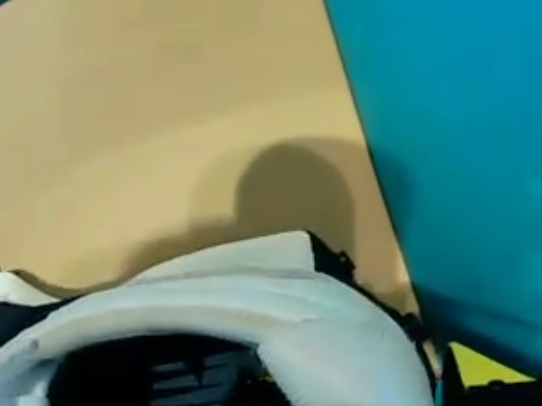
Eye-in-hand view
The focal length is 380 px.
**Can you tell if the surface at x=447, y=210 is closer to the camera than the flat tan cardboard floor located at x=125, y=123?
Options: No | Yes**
Yes

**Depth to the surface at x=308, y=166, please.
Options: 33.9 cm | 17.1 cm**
17.1 cm

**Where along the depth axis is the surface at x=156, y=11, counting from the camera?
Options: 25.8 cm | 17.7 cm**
17.7 cm

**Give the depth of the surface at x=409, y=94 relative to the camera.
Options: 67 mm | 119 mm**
119 mm

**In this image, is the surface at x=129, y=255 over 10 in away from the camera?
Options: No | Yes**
No

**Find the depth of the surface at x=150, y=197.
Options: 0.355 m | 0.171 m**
0.171 m

